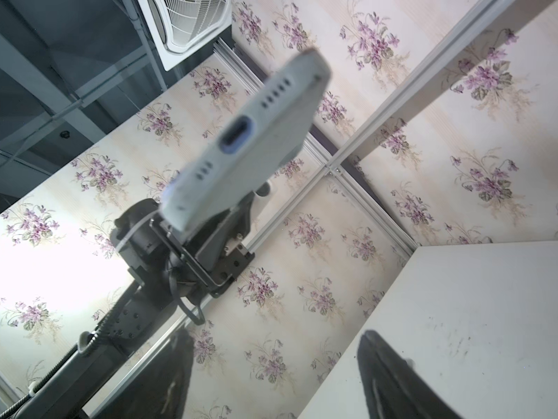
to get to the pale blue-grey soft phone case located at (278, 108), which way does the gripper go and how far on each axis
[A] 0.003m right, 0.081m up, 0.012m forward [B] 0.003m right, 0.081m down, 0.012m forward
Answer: A
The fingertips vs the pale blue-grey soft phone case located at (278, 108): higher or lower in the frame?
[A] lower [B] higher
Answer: A
